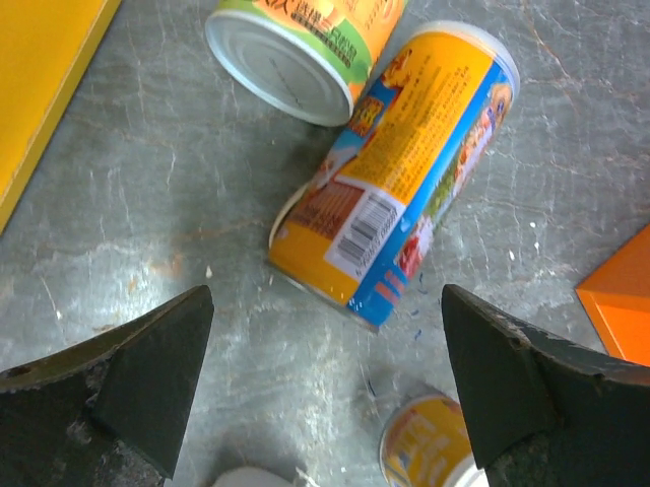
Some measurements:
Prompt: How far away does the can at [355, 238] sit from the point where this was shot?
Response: Around 16.2 cm.

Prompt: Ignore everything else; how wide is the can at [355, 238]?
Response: Around 6.2 cm.

